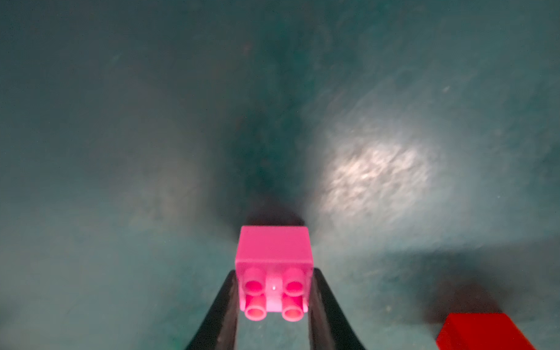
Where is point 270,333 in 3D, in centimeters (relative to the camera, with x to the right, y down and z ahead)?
(-0.7, 10.4, 14.7)

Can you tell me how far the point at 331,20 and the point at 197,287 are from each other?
0.143m

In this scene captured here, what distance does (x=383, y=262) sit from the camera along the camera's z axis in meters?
0.110

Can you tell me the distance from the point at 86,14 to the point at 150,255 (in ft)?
0.346

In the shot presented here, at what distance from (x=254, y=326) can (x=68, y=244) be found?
12.4cm

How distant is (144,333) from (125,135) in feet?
0.507

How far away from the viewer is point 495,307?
4.85 inches

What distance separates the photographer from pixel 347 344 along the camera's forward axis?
64 millimetres

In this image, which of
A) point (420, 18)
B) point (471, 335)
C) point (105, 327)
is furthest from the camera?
point (105, 327)

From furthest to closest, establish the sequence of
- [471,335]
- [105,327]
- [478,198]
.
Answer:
1. [105,327]
2. [471,335]
3. [478,198]

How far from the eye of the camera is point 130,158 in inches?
3.42

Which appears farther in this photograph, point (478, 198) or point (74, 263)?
point (74, 263)

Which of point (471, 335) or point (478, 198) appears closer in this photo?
point (478, 198)

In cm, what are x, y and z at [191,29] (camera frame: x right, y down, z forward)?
(-2.9, -4.4, 6.5)

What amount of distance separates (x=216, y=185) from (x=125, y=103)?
4.6 centimetres

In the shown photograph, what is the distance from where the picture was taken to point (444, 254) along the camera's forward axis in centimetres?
10.6

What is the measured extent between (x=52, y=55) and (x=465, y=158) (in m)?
0.157

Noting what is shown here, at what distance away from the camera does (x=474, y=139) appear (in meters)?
0.079

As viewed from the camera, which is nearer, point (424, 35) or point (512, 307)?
point (424, 35)

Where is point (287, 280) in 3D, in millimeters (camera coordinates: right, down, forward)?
(3, 39, 83)

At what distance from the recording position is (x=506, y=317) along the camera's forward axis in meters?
0.123

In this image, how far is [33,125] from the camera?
0.267 ft

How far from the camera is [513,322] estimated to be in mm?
120
